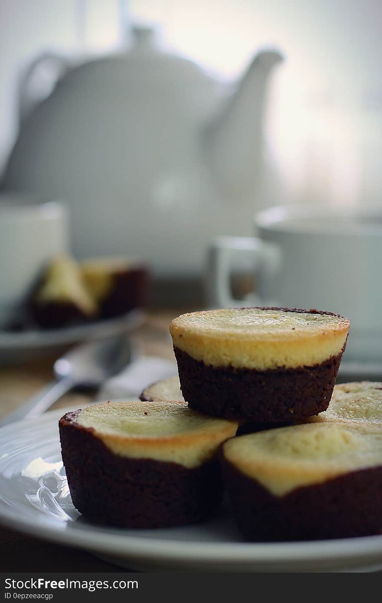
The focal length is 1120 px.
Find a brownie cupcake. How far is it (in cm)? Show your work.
Pixel: (259, 362)
Endpoints: (178, 362), (340, 360)
Span in the image = sqrt((340 - 178)^2 + (362 - 360)^2) = 162 px
Physical span: about 6.3 cm
Distance from the camera = focal length * physical span / span in the image = 1120 * 6.3 / 162 = 43.6 cm
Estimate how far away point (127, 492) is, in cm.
41.3
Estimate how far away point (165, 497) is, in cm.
41.5
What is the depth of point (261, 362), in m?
0.429
